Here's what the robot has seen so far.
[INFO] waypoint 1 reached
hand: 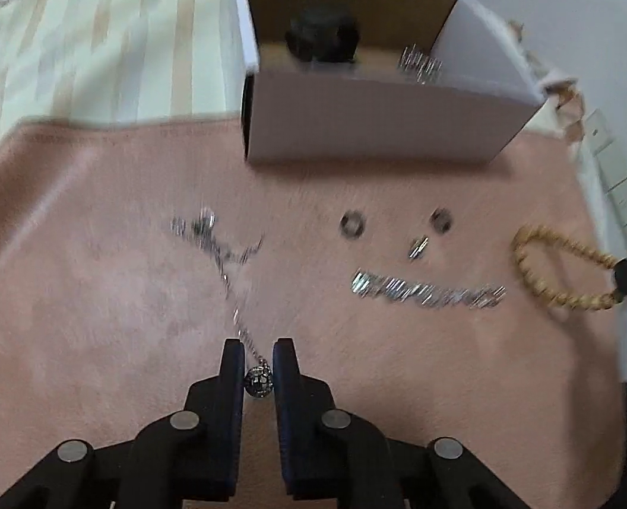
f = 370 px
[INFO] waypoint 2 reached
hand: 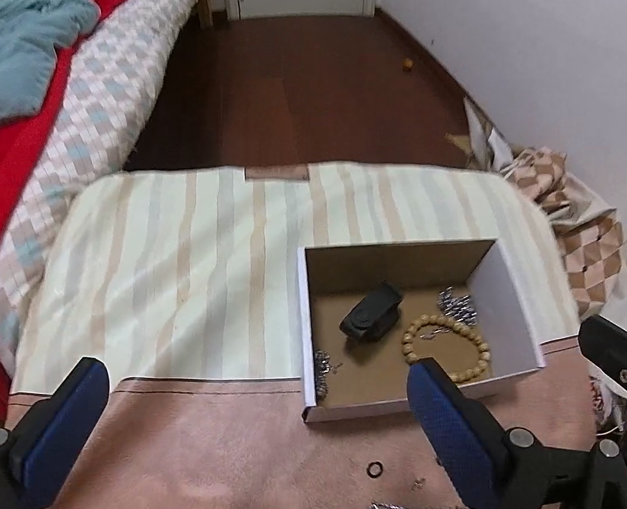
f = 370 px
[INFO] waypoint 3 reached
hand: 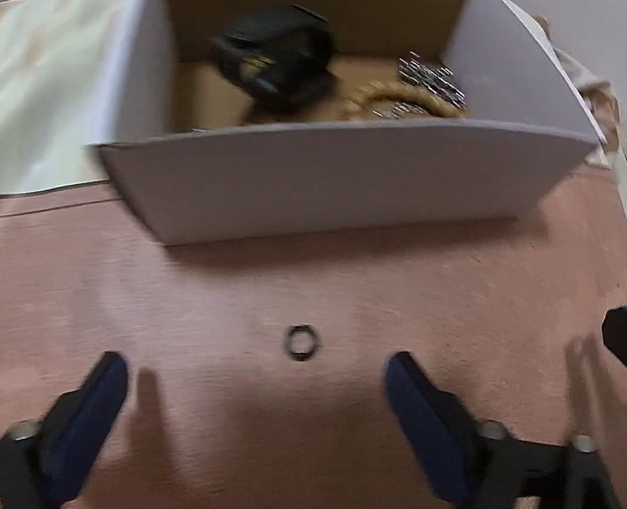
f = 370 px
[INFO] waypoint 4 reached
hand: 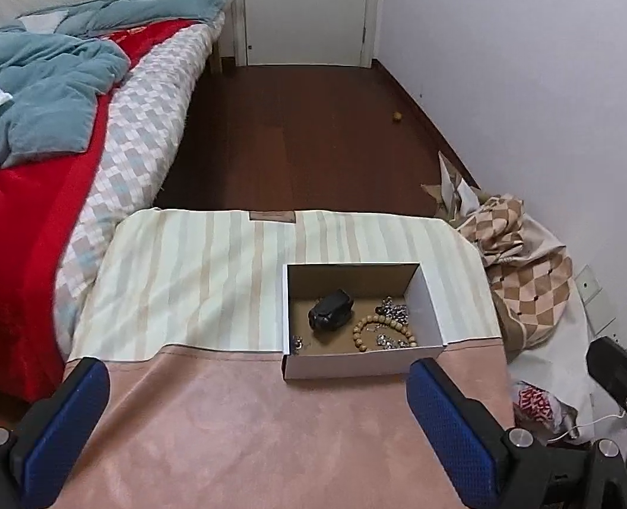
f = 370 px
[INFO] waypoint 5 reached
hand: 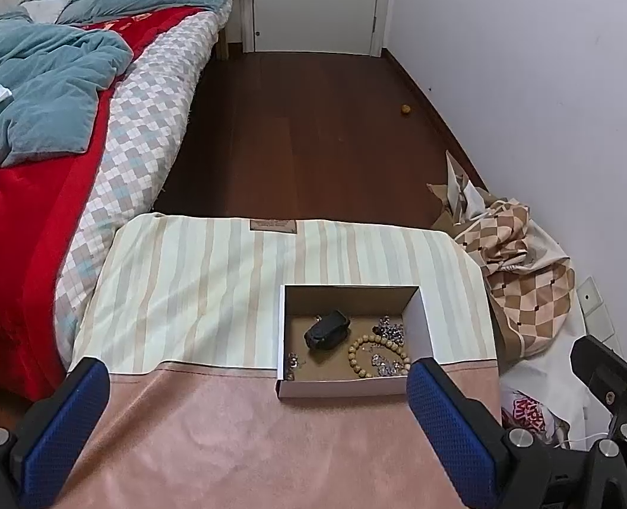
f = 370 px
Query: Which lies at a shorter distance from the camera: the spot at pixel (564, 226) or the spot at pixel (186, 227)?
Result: the spot at pixel (186, 227)
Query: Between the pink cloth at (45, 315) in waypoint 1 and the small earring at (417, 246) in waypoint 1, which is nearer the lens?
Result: the pink cloth
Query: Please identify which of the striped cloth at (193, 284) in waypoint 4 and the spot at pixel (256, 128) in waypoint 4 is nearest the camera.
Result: the striped cloth at (193, 284) in waypoint 4
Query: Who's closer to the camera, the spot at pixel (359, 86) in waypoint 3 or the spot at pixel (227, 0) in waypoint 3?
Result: the spot at pixel (227, 0) in waypoint 3
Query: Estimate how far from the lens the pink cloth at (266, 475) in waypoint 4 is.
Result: roughly 0.329 metres
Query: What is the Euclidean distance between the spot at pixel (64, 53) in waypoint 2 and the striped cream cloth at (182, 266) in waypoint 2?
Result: roughly 0.576 metres
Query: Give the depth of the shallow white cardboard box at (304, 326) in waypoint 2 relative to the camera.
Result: roughly 0.234 metres
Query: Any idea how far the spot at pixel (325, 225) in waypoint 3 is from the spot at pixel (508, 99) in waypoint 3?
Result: roughly 0.120 metres
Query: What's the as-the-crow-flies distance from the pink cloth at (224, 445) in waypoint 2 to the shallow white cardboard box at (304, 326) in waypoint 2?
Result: roughly 0.116 metres
